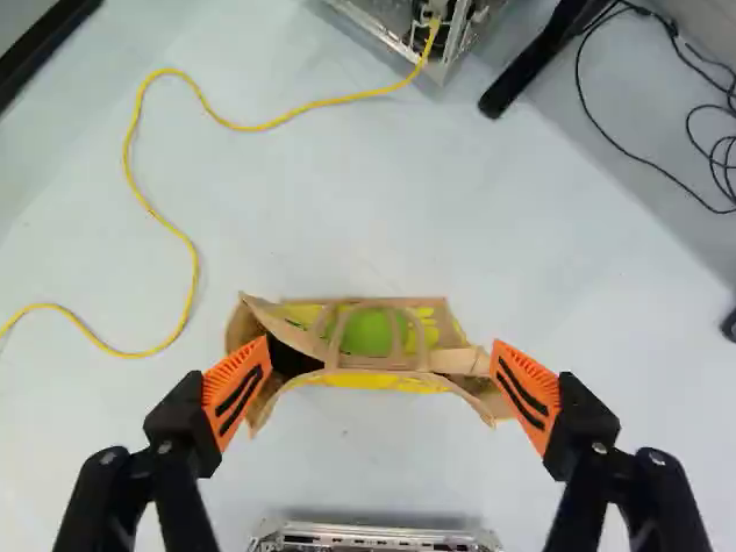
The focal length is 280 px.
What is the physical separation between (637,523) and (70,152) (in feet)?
3.963

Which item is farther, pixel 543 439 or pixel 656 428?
pixel 656 428

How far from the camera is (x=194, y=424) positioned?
11.3 cm

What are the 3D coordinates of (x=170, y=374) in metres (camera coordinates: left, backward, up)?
(0.498, -0.707, -0.250)

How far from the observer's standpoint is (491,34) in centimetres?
72.9

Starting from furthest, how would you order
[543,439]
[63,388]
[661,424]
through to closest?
[63,388] > [661,424] > [543,439]

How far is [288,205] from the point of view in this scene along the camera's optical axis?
731 mm

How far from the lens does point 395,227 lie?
0.711 m

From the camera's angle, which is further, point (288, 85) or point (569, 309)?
point (288, 85)

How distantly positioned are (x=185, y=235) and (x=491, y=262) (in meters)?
0.784

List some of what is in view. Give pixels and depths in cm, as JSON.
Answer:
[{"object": "bag", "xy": [469, 359], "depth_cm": 41.6}]

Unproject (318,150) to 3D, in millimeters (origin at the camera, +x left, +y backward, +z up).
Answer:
(127, -736, 323)

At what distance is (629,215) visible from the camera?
0.677 metres

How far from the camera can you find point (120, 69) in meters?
0.783

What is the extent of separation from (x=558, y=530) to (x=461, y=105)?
2.778 feet

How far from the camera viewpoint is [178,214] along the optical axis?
2.434ft

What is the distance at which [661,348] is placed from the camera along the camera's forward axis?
2.131 ft

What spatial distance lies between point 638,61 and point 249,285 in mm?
1188
